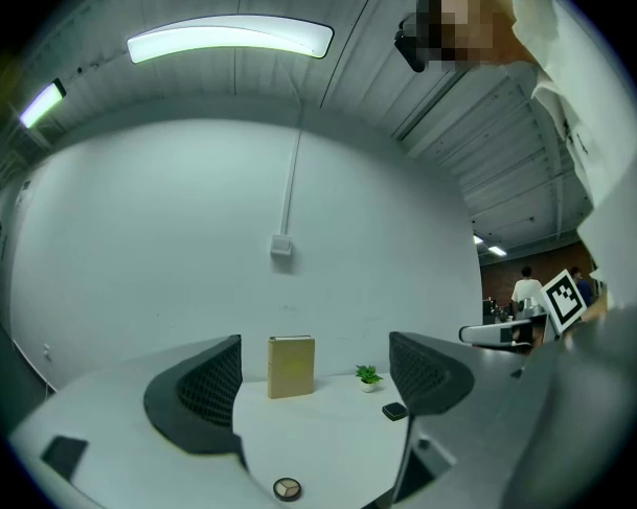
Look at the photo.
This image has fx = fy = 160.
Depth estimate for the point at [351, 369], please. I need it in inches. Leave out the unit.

26.1

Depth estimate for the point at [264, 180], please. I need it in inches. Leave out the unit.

30.2

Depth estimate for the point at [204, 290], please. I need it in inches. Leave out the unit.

22.6

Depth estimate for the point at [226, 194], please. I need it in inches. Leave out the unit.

27.3

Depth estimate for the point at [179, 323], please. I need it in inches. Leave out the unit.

20.0

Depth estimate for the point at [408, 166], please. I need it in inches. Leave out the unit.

47.3

